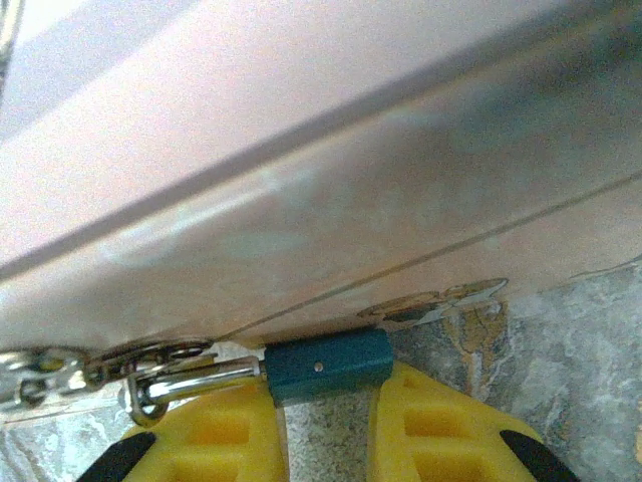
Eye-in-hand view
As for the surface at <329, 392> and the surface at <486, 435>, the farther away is the surface at <329, 392>.
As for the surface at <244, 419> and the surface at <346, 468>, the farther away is the surface at <346, 468>.
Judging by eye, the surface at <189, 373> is 7.7 cm from the camera.
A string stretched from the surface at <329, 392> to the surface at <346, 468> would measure 2.7 cm.
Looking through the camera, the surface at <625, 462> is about 7.6 cm away.
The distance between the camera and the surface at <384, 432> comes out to 6.4 cm.
